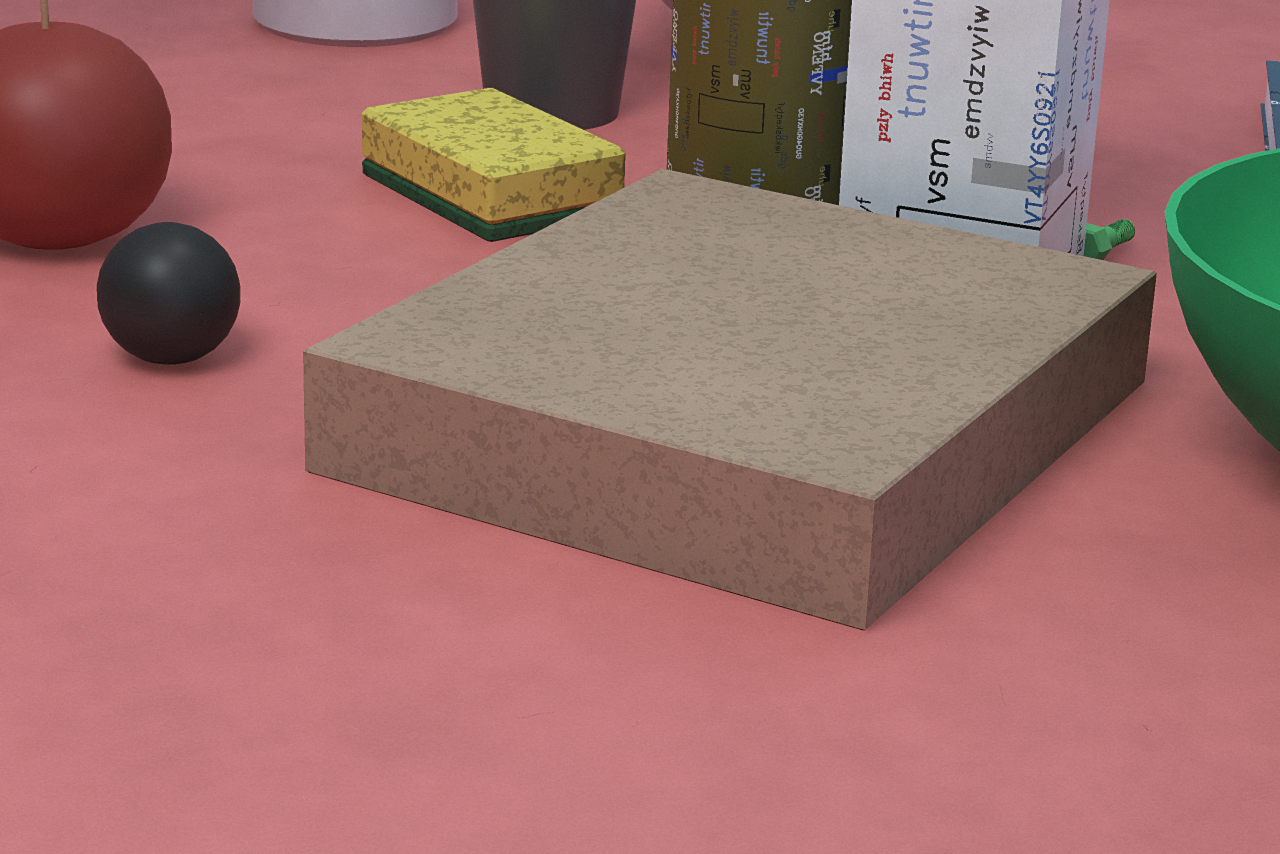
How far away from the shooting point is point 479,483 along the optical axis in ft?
2.380

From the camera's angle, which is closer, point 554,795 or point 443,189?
point 554,795

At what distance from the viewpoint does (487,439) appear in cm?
71.9

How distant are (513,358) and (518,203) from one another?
0.674 ft

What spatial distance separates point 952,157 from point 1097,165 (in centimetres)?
19.1

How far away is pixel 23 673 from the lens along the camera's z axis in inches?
25.42

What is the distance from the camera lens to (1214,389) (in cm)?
83.4

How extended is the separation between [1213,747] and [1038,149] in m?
0.273

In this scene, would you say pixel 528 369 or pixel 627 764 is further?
pixel 528 369

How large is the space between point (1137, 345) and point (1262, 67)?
0.396 metres

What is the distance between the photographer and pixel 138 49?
1.145 metres

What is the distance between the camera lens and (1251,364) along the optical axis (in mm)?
715

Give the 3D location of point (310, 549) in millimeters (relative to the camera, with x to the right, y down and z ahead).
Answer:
(-86, 32, 712)

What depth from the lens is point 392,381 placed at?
0.729m

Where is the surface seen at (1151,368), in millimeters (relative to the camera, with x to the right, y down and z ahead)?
(159, -18, 849)

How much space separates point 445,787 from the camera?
604 mm

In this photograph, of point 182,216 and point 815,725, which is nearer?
point 815,725
